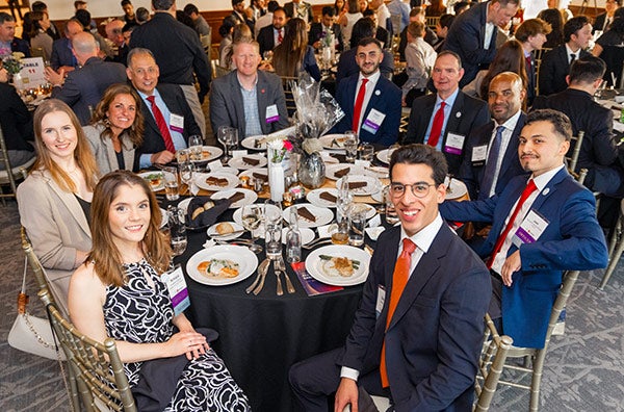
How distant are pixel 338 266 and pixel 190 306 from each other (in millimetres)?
676

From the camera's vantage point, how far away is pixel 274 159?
268 centimetres

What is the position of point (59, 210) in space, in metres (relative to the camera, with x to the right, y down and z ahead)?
(-1.26, 0.02, 2.43)

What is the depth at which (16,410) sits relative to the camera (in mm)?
2598

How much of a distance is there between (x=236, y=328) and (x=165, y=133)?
7.07ft

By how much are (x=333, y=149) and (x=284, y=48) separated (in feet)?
7.67

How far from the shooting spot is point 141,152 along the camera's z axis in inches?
144

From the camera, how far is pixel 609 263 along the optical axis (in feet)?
12.0

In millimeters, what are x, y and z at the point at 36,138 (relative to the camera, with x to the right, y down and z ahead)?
(-1385, -338, 2441)

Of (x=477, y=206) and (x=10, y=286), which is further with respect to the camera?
(x=10, y=286)

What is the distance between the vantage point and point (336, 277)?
6.97 ft

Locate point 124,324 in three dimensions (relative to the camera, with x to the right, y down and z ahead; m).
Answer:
(-0.73, 0.46, 1.88)

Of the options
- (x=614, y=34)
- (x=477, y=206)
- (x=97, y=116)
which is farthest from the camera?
(x=614, y=34)

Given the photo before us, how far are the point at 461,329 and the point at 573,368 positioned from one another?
5.52ft

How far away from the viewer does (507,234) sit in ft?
8.16

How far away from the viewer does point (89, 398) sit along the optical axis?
189 centimetres

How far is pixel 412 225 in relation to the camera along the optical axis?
5.90ft

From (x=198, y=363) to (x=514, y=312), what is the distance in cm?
147

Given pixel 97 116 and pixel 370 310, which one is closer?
pixel 370 310

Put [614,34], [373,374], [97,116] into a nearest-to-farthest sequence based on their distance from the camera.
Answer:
1. [373,374]
2. [97,116]
3. [614,34]

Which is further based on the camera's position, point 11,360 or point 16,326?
point 11,360

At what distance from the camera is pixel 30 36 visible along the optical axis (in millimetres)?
7891

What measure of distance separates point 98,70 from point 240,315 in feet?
10.5
